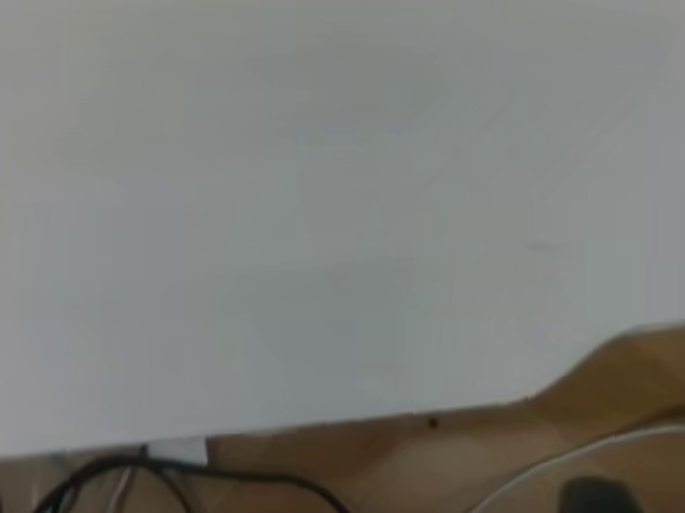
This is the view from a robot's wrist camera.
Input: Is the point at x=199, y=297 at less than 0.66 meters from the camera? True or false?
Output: True
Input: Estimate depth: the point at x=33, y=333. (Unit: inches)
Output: 17.4 inches
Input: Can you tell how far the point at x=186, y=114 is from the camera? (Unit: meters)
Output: 0.454 meters
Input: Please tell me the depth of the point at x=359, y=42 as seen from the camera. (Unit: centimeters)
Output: 45.6 centimeters
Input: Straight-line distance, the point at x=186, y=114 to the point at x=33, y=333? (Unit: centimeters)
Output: 10.6 centimeters
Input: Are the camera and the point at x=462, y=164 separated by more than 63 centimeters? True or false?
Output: False
